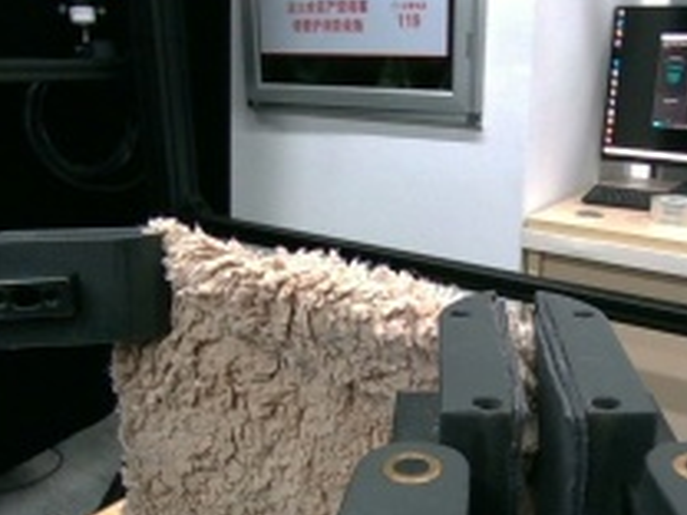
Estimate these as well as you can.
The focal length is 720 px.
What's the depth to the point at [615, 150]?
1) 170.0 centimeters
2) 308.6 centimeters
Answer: 1
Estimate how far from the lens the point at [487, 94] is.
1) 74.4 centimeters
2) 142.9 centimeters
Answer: 2
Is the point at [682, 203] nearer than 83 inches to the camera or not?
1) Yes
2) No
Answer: 1
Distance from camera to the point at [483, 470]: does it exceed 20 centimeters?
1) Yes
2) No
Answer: 2
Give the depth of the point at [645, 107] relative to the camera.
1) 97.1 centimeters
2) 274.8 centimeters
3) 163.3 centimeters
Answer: 3
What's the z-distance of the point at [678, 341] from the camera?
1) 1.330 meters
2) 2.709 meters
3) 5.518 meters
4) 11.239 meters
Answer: 1
